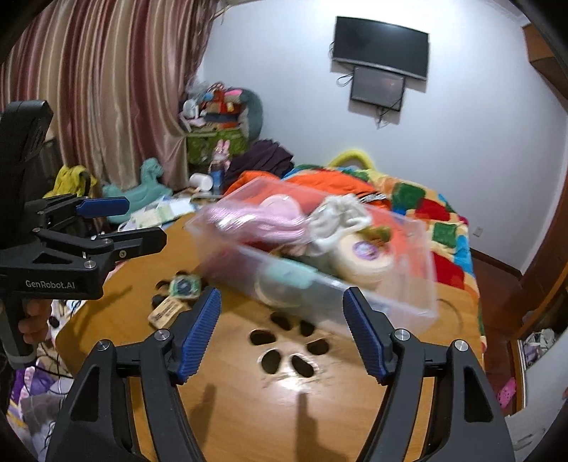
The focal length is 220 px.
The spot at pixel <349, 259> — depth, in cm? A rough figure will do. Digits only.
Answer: 20
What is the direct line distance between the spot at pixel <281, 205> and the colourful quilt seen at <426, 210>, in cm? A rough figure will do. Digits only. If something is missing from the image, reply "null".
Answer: 72
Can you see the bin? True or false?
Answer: true
